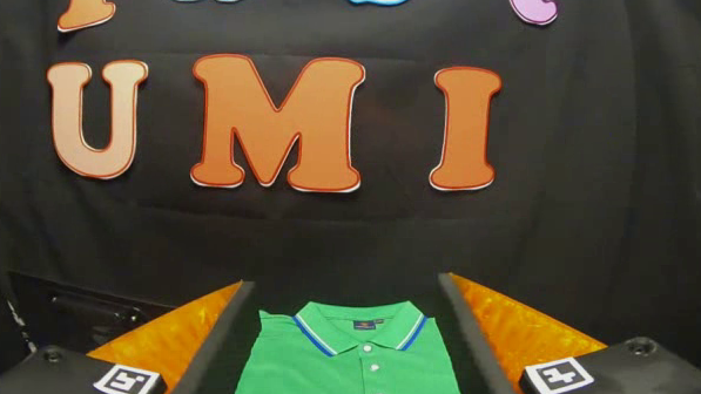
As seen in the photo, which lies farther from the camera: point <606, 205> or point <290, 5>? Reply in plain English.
Point <606, 205> is deeper.
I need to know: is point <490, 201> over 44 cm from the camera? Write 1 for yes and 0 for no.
1
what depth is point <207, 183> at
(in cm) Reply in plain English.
81.0 cm or so.
